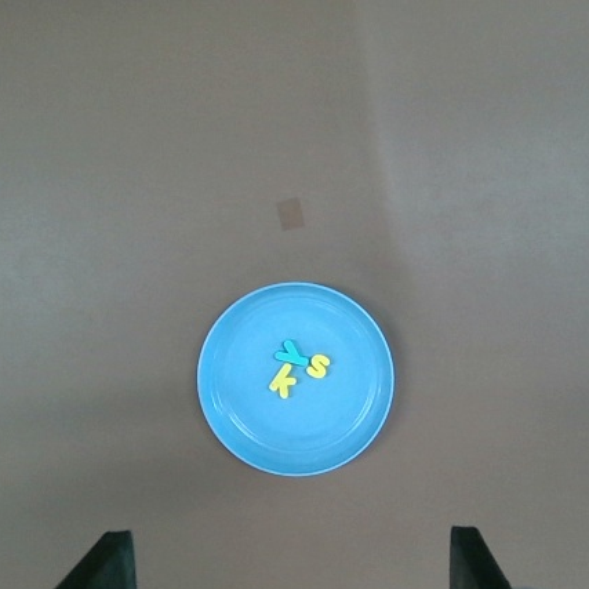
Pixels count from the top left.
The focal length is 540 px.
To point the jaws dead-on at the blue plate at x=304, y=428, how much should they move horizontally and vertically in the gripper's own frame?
1.6 centimeters left, 6.8 centimeters down

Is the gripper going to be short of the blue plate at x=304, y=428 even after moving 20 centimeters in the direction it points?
yep

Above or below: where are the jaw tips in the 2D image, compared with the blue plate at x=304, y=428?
below

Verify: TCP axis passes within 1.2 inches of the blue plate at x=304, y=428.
nope

